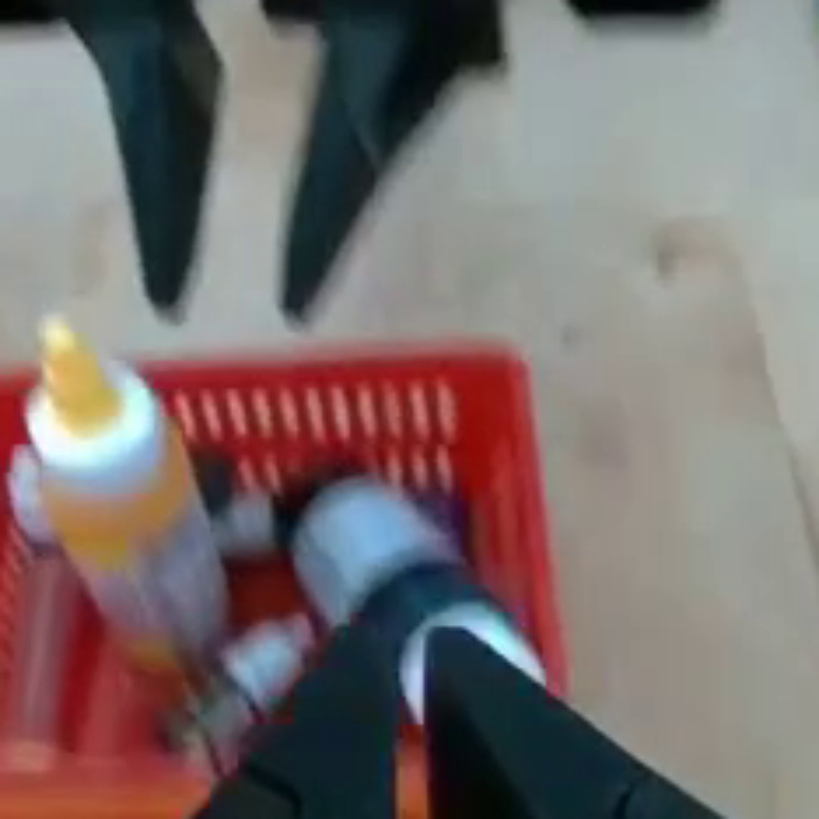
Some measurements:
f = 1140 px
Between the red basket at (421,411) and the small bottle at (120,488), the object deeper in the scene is the red basket.
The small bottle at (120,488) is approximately 3.3 cm in width.
